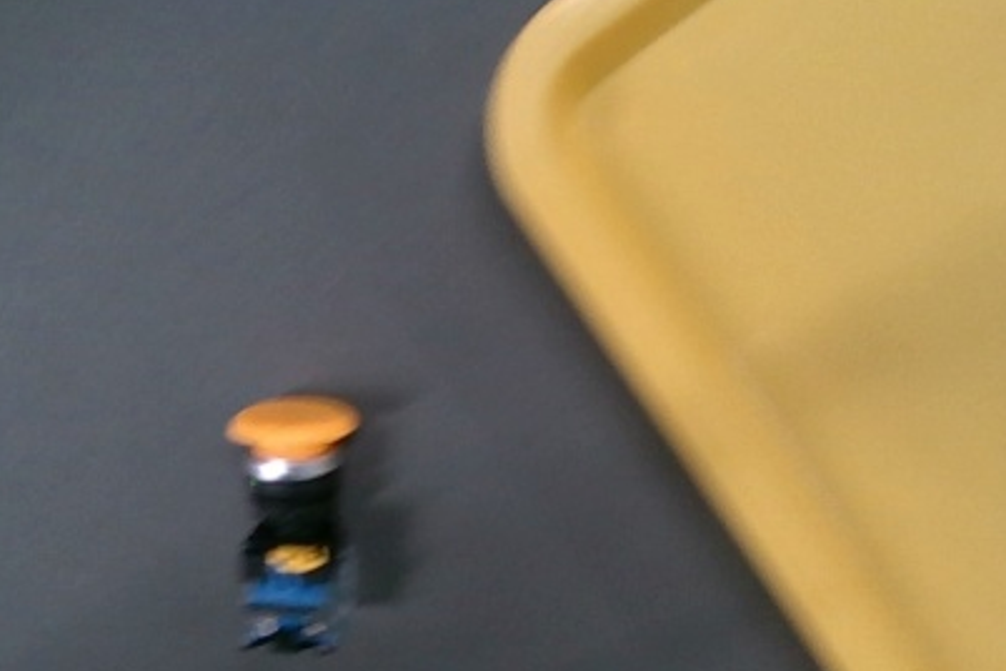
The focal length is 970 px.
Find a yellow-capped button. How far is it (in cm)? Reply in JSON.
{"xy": [294, 426], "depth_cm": 29.6}
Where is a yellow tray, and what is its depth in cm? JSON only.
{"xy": [854, 151], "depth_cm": 28.0}
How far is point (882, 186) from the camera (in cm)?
28.2
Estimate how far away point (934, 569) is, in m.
0.314
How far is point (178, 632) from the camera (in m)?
0.354
